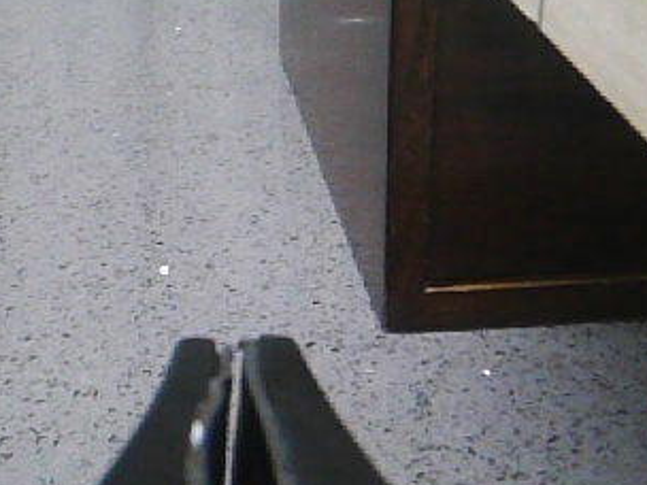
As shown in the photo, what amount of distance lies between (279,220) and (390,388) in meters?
0.10

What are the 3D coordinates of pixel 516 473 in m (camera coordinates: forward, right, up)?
(0.260, 0.044, -0.053)

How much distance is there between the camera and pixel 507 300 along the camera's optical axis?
12.01 inches

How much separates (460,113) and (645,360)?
8.5cm

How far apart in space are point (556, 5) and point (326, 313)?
0.15 m

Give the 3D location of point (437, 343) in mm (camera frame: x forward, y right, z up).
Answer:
(304, 32, -28)

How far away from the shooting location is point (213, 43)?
54.4cm

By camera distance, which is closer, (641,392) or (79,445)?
(79,445)

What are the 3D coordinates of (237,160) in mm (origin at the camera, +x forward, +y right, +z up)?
(414, -34, 32)

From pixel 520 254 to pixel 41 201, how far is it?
7.03 inches

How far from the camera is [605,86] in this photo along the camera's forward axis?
166 millimetres

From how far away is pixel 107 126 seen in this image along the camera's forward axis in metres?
0.44

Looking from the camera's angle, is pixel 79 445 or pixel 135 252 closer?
pixel 79 445

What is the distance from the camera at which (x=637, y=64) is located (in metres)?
0.15

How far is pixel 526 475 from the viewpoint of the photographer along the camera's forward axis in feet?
0.85

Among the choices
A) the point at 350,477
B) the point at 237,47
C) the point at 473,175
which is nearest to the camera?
the point at 350,477

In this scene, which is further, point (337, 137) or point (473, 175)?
point (337, 137)

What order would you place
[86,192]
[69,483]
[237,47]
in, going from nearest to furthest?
[69,483] → [86,192] → [237,47]

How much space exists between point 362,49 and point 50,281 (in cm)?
12.3

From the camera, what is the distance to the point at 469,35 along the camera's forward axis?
10.45 inches

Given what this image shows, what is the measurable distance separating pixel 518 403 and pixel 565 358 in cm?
2.5

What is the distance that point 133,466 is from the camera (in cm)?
8.6

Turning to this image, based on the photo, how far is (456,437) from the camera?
0.886 ft
